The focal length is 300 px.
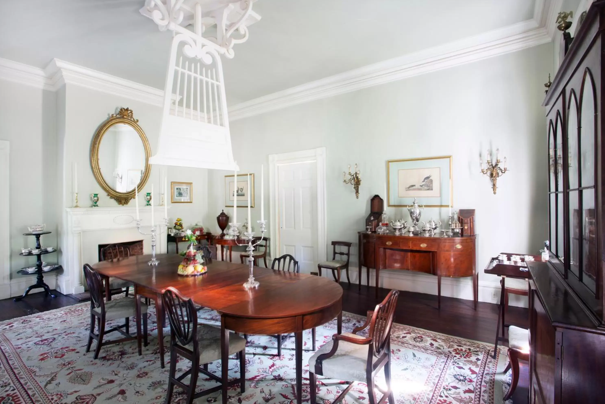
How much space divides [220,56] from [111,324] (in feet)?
12.6

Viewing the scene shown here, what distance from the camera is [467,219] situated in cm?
395

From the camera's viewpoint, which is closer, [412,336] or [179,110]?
[412,336]

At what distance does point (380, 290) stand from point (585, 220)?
3635 millimetres

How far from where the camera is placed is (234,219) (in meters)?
2.18

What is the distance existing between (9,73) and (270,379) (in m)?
5.81

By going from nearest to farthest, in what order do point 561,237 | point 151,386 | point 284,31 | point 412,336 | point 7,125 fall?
point 561,237, point 151,386, point 412,336, point 284,31, point 7,125

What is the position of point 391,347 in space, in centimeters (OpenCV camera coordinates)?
(86, 141, 295)

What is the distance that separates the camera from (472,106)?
4114 millimetres

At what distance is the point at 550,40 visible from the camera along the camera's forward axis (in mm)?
3618

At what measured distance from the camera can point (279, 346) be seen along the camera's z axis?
9.24 ft

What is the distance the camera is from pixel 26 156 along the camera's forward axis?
4.82 meters

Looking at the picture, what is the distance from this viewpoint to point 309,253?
567 cm

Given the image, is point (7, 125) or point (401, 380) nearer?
point (401, 380)

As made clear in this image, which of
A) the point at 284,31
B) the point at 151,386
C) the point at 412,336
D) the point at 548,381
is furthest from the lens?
the point at 284,31

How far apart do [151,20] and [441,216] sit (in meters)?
4.48

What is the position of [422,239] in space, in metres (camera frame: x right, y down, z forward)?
(1.54, 0.48, 3.94)

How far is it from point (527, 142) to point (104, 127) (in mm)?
6336

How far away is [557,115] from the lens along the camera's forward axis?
1.75m

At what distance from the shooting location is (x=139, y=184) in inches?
225

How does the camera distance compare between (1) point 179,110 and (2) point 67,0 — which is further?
(1) point 179,110

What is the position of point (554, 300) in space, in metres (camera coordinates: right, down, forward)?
(1.03, 0.40, 1.25)

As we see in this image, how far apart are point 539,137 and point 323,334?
346cm
